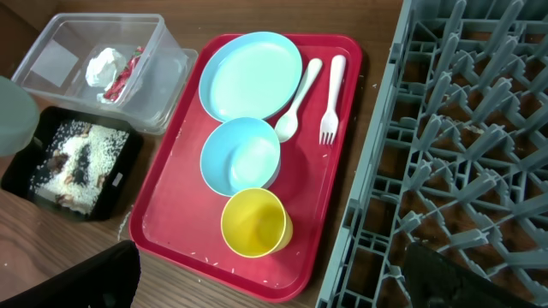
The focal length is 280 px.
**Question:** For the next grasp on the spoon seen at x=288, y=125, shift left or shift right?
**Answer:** Should be right.

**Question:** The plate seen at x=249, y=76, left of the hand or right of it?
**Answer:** For the plate seen at x=249, y=76, it's left.

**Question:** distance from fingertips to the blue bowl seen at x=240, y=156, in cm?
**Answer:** Distance is 34.3 cm.

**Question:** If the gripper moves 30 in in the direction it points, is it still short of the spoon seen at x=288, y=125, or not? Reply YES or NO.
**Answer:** NO.

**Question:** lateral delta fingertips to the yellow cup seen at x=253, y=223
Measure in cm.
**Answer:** Looks like 2.5 cm to the left.

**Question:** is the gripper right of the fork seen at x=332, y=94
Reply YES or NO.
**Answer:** NO.

